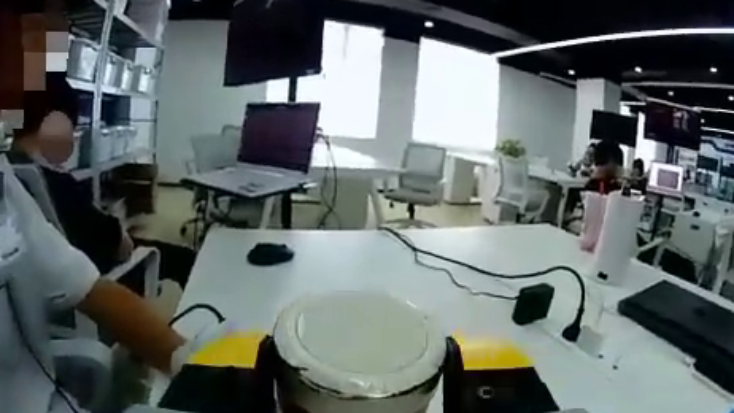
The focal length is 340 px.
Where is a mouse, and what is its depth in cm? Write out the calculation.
Pixel: (264, 254)
Edge pixels: (248, 254), (293, 254)
Span in pixels = 293 - 248 = 45 px
Real span: about 9.3 cm
Depth = focal length * real span / span in pixels = 340 * 9.3 / 45 = 70.3 cm
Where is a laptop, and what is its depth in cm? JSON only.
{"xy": [278, 131], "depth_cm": 107.9}
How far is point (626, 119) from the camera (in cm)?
272.8
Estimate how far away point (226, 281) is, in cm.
56.4
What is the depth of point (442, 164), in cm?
332.5
